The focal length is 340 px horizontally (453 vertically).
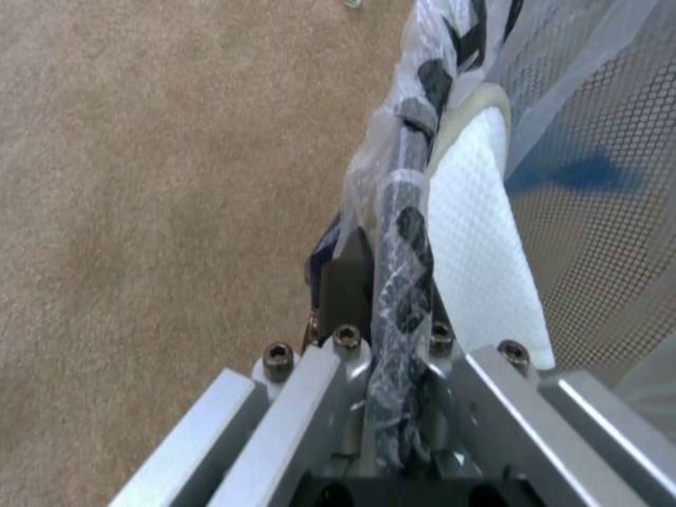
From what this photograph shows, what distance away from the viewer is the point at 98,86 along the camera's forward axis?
43.9 cm

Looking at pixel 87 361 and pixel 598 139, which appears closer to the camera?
pixel 598 139

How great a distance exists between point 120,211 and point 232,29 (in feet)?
0.813

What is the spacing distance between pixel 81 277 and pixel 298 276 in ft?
0.793

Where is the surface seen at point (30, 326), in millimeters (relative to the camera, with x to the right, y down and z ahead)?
(-325, 55, 358)

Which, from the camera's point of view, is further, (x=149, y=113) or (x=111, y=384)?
(x=149, y=113)

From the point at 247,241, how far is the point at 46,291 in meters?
0.217

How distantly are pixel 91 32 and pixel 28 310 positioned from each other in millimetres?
287

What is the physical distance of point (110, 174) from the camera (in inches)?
16.26

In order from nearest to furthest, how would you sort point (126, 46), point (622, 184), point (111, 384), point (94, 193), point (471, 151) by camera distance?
point (471, 151) → point (622, 184) → point (111, 384) → point (94, 193) → point (126, 46)

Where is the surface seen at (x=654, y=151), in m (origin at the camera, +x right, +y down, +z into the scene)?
(0.158, -0.040, 0.171)

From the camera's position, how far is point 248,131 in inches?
17.97

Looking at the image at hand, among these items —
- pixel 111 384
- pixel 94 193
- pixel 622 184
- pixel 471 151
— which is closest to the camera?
pixel 471 151

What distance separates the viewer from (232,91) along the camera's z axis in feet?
1.535

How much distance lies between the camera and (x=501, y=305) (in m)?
0.164

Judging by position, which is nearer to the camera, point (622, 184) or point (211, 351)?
point (622, 184)

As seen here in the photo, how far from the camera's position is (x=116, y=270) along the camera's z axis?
1.267 ft

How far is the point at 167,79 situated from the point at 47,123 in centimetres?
14.6

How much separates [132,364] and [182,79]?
0.283 m

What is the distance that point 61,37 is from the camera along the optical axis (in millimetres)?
448

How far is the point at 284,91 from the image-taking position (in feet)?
1.578

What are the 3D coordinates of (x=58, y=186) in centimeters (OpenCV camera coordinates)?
(-33.0, -6.3, 39.9)

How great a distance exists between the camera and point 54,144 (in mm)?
412
